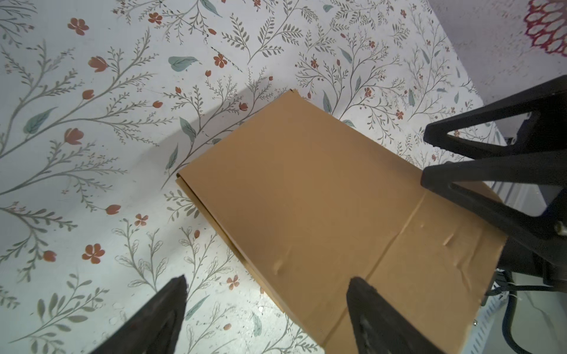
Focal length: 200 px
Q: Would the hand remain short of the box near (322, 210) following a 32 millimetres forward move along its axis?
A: Yes.
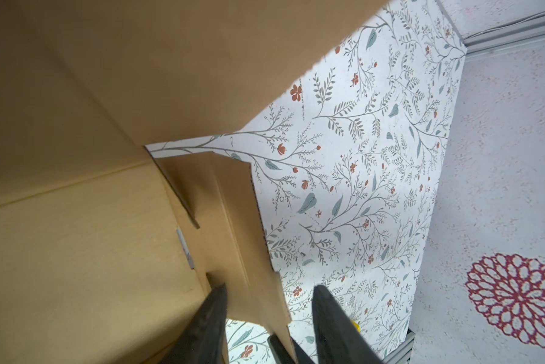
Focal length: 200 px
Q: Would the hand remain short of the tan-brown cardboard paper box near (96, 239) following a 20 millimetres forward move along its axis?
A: Yes.
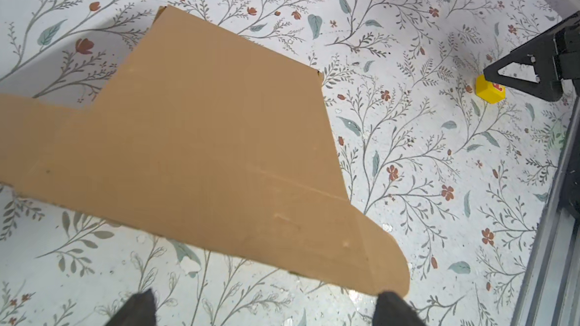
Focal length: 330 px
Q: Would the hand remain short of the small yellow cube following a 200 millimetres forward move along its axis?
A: Yes.
